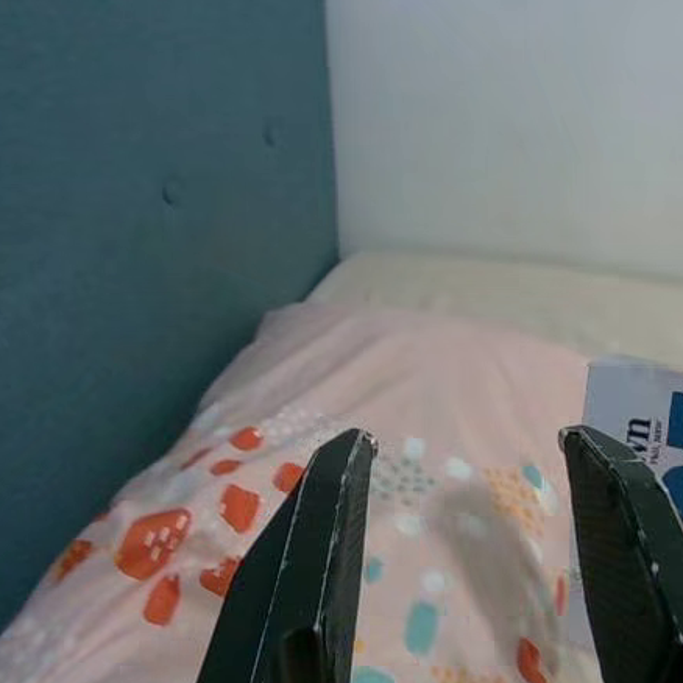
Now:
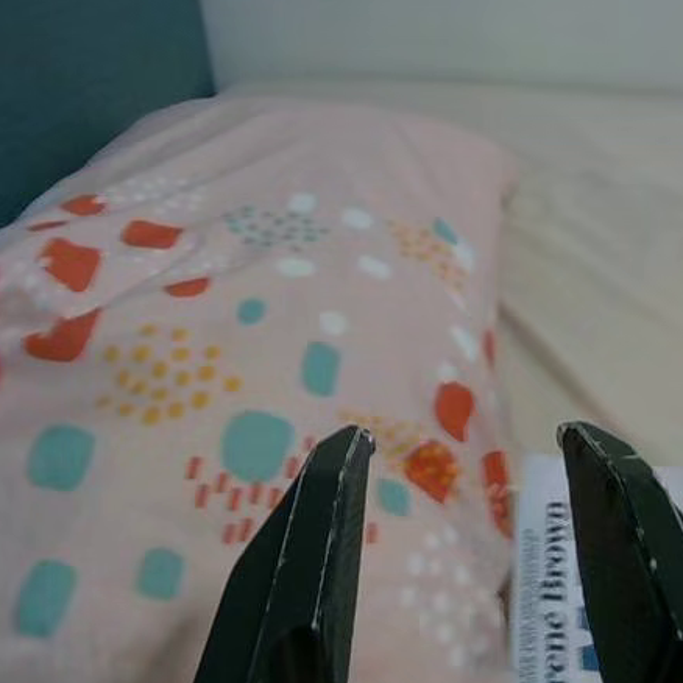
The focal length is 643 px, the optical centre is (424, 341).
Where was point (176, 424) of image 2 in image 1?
hidden
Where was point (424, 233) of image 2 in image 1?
[511, 477]
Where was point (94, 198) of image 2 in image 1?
[254, 432]
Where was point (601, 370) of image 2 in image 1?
hidden
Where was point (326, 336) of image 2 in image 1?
[425, 595]
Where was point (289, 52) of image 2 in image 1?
[406, 233]
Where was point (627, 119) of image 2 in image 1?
out of view
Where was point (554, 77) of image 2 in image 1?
[642, 273]
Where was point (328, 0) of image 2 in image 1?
[445, 196]
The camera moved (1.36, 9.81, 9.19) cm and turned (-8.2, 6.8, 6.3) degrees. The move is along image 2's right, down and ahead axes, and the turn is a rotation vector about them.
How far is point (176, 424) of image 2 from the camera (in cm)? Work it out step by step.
In image 1: hidden, so can't triangulate
Depth ≈ 25.2 cm
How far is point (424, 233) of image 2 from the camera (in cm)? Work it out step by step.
In image 1: (511, 477)
Lens distortion: small
Without the rotation = (511, 477) rotated by (8.2, -6.8, -6.3) degrees = (442, 376)
Disparity in y = 376 − 233 = 143 px
Pixels from centre = 376 − 341 = 35 px
Depth = (focal length × move down − pixels from centre × move ahead) ÷ disparity = (643 × 9.81 − 35 × 9.19) ÷ 143 = (6307.83 − 321.65) ÷ 143 = 5986.18 ÷ 143 = 41.9 cm
